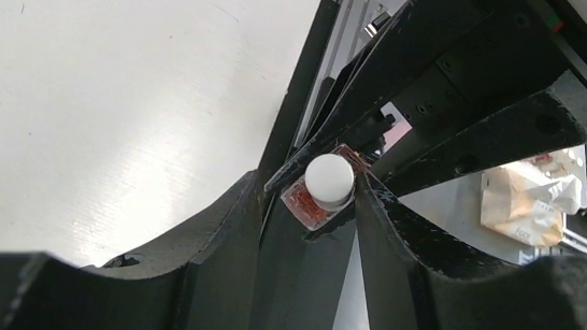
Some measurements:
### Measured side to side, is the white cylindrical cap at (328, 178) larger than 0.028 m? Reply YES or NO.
NO.

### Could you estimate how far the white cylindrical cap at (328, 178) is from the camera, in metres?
Depth: 0.138 m.

